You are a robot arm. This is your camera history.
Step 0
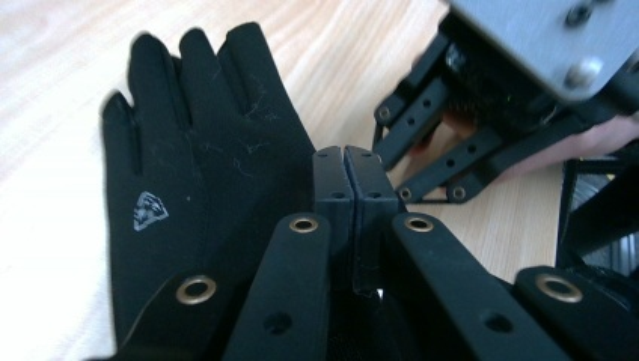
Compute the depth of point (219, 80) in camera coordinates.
8.0 inches.
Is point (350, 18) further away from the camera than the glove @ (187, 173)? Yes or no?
Yes.
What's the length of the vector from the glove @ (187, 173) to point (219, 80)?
I'd say 2.6 inches.
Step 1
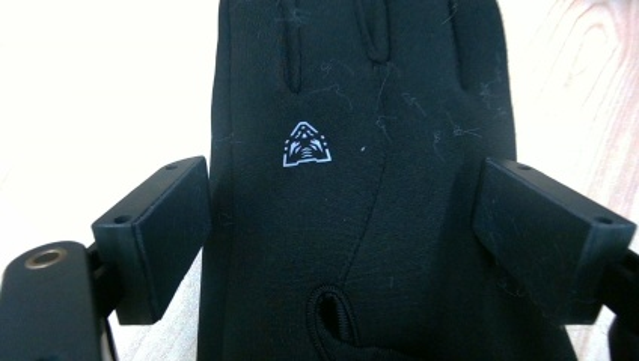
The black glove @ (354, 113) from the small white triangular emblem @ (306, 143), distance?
Looks like 0.8 inches.
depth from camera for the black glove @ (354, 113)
It's 4.4 inches away.
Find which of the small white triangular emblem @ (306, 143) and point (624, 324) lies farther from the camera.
The small white triangular emblem @ (306, 143) is the more distant one.
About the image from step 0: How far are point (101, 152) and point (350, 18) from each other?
I'd say 8.4 inches.
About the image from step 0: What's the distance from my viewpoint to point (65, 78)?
The depth is 7.2 inches.
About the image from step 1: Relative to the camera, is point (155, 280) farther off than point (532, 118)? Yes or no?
No.
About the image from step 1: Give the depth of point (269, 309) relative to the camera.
About 3.6 inches.
